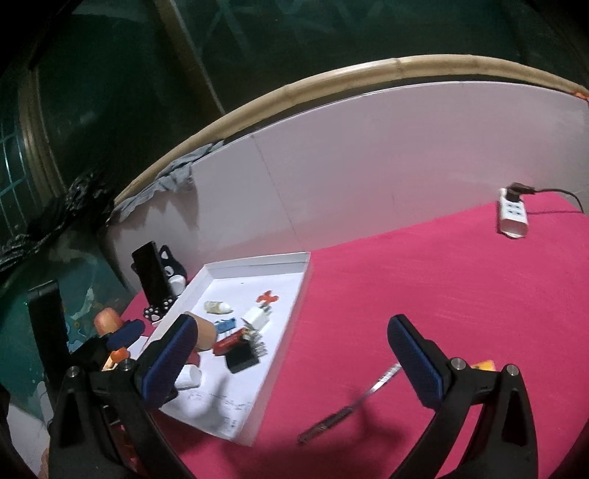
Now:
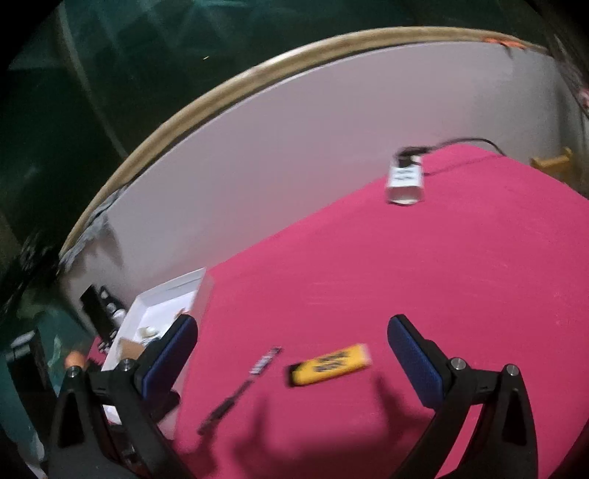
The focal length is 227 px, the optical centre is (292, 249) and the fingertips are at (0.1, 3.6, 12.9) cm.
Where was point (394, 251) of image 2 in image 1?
[506, 279]
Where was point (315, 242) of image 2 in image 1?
[431, 253]
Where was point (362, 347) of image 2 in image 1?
[492, 363]
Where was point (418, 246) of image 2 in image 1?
[524, 279]
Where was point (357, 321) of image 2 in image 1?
[482, 339]
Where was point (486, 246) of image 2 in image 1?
[571, 292]
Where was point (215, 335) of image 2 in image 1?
[316, 330]
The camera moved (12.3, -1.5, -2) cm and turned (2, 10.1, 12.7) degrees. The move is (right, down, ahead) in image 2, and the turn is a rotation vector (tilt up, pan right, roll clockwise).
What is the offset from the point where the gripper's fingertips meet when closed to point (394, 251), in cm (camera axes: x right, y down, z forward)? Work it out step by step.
In image 1: (506, 279)
Lens distortion: too large to triangulate
Depth by eye ≈ 26.7 cm
Right of the camera ≈ 13.0 cm
Down from the camera ≈ 0.3 cm
Offset = (right, down, depth) − fingertips = (13.0, 0.3, 26.7) − (0.1, 3.6, 12.9) = (12.9, -3.3, 13.8) cm
Is that point where the fingertips would close? no
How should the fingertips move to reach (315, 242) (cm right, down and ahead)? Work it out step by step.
In image 1: (431, 253)
Lens distortion: too large to triangulate
Depth by eye ≈ 36.4 cm
Right of the camera = (x − centre x) × depth / focal length = (315 − 292) × 36.4 / 227 = 3.7 cm
Down from the camera = (y − centre y) × depth / focal length = (242 − 249) × 36.4 / 227 = -1.1 cm
Offset = (right, down, depth) − fingertips = (3.7, -1.1, 36.4) − (0.1, 3.6, 12.9) = (3.6, -4.7, 23.5) cm
Is that point where the fingertips would close? no
